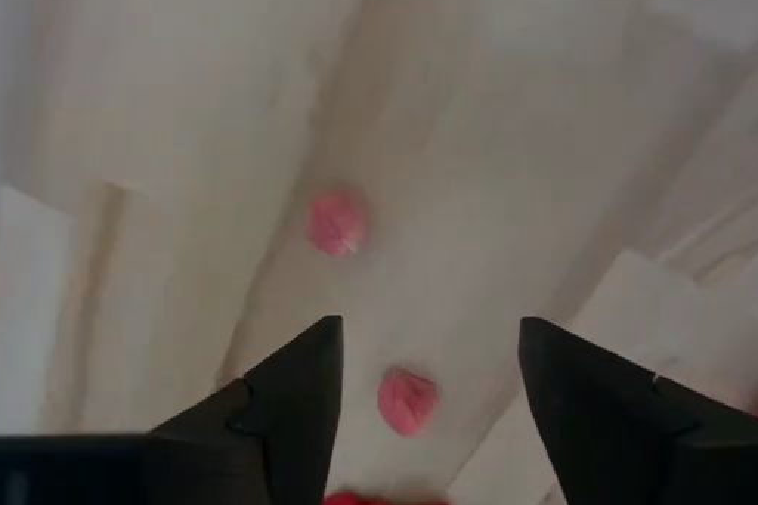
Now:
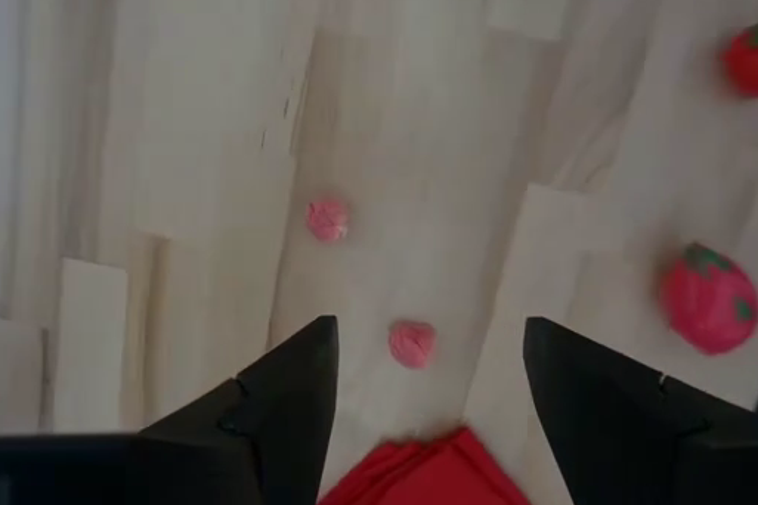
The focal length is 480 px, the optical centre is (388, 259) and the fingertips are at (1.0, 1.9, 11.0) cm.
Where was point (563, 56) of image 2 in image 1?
[744, 79]
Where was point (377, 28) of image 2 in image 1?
out of view
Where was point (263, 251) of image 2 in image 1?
[244, 244]
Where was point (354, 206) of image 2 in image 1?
[373, 217]
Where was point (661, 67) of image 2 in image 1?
out of view
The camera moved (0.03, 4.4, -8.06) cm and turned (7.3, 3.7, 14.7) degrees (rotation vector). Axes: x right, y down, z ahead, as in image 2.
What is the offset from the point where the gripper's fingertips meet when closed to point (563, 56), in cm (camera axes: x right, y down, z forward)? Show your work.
Same point in image 1: (744, 79)
Lens distortion: small
Without the rotation = (744, 79) rotated by (-7.3, -3.7, -14.7) degrees = (639, 79)
Shift in x = 639 - 563 = 76 px
Pixels from centre = 639 - 388 = 251 px
Depth = (focal length · move right - pixels from centre · move ahead) / shift = (480 · 0.03 - 251 · (-8.06)) / 76 = (14.4 - (-2023.06)) / 76 = 2037.46 / 76 = 26.8 cm
Right of the camera = (x - centre x) · depth / focal length = (563 - 388) · 26.8 / 480 = 9.8 cm
Down from the camera = (y - centre y) · depth / focal length = (56 - 259) · 26.8 / 480 = -11.3 cm
Offset = (right, down, depth) - fingertips = (9.8, -11.3, 26.8) - (1.0, 1.9, 11.0) = (8.8, -13.2, 15.8) cm
Between the fingers? no
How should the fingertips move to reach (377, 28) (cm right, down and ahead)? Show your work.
Same point in image 1: out of view, so can't triangulate
Depth by eye ≈ 26.7 cm
Right of the camera ≈ -0.6 cm
Down from the camera ≈ -13.0 cm
Offset = (right, down, depth) - fingertips = (-0.6, -13.0, 26.7) - (1.0, 1.9, 11.0) = (-1.6, -14.9, 15.7) cm
Between the fingers? no
